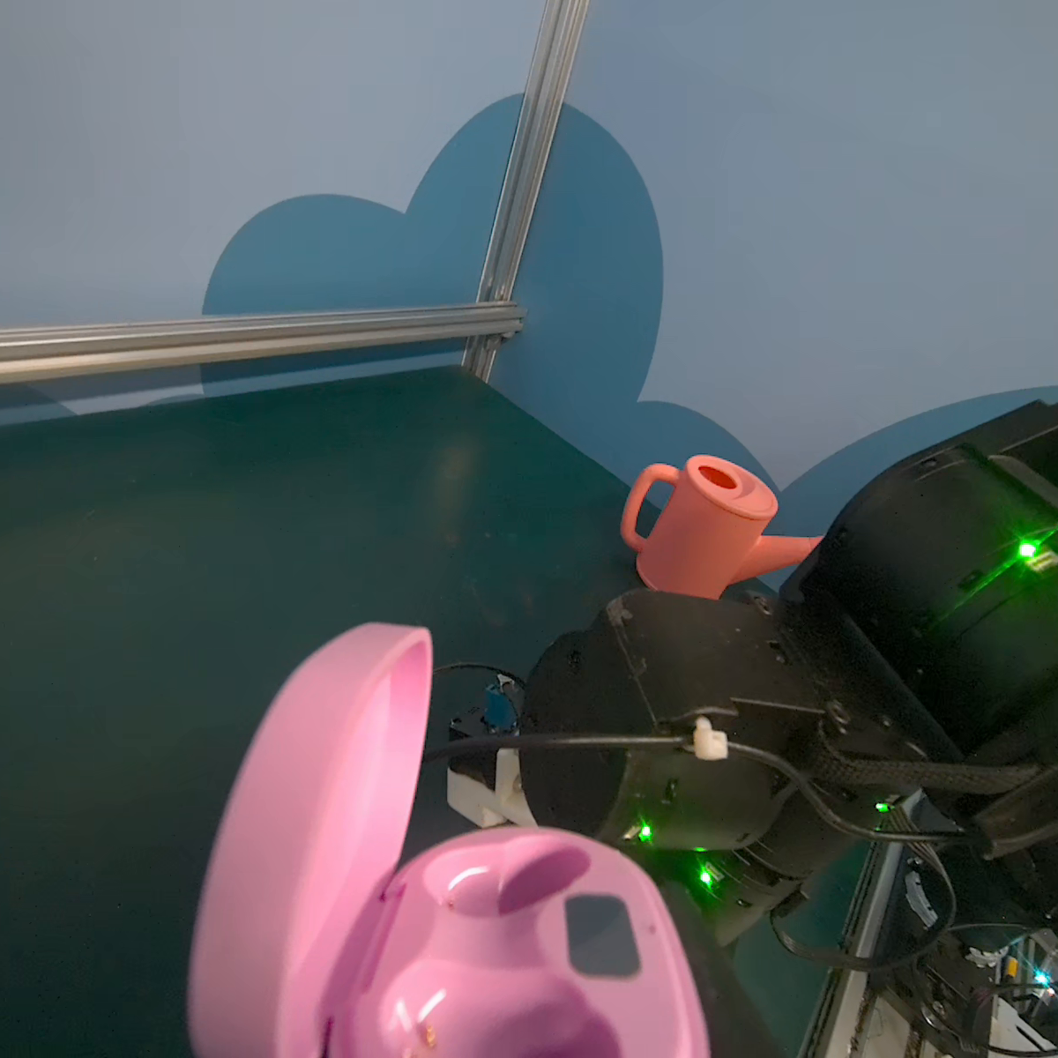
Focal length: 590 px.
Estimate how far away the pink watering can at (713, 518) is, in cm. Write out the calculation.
Actual span ≈ 13.3 cm
Endpoints: (637, 552), (772, 493)
Span in the image = √((772 − 637)² + (552 − 493)²) = 147 px
Depth = focal length × actual span ÷ span in the image = 590 × 13.3 ÷ 147 = 53.4 cm
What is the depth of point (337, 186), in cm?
59.1
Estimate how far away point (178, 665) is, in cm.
38.4
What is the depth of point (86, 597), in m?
0.40
